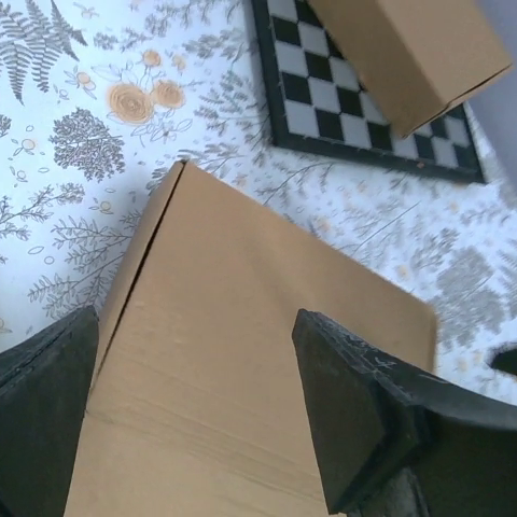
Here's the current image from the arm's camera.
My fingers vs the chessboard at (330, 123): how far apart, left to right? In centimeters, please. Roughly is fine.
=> Right 13 centimeters
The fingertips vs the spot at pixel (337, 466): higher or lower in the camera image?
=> Higher
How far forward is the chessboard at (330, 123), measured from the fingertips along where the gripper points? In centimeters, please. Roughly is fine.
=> 33 centimeters
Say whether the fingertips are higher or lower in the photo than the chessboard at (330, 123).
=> Lower
